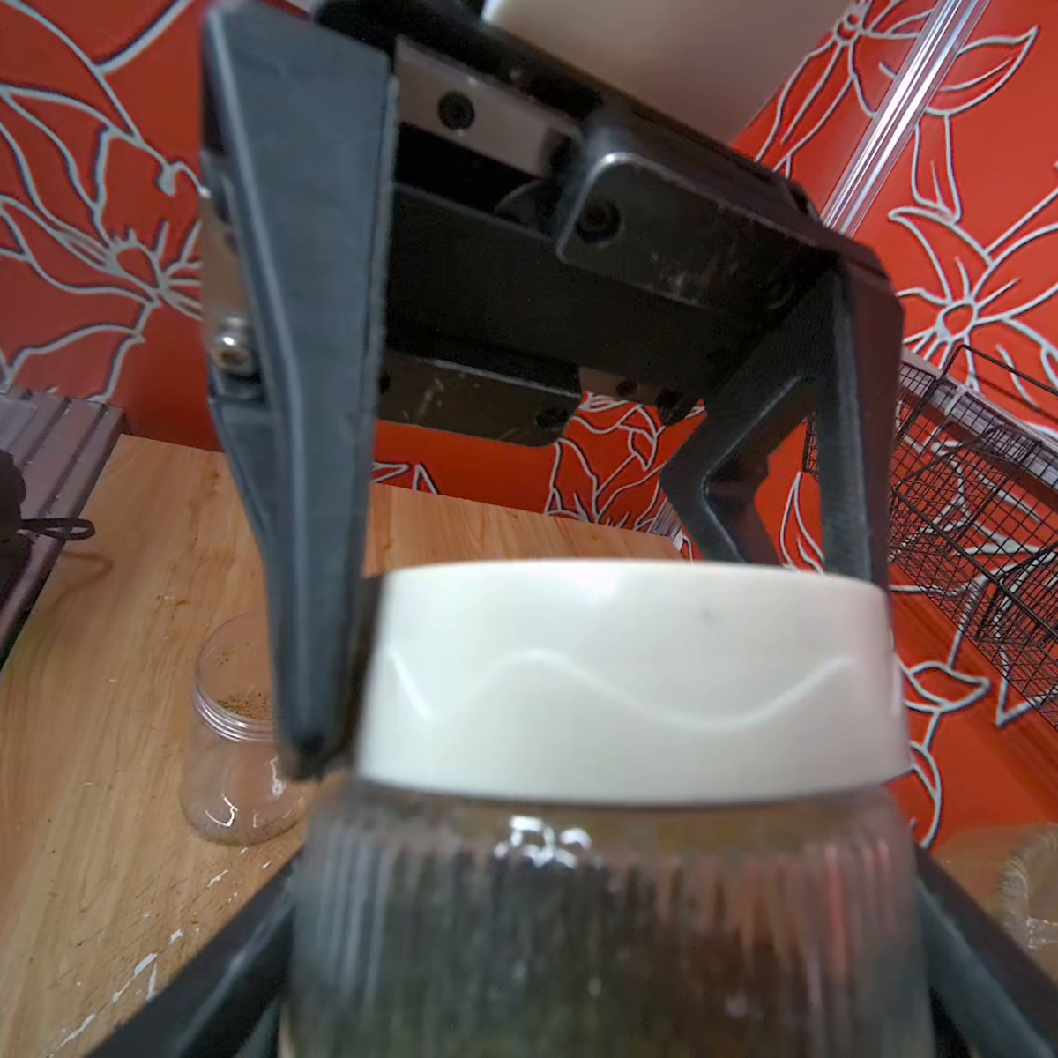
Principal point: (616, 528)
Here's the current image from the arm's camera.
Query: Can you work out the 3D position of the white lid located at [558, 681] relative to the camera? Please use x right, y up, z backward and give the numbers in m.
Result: -0.005, -0.016, -0.061
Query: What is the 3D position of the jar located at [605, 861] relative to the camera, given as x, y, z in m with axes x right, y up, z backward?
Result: 0.000, -0.031, -0.056
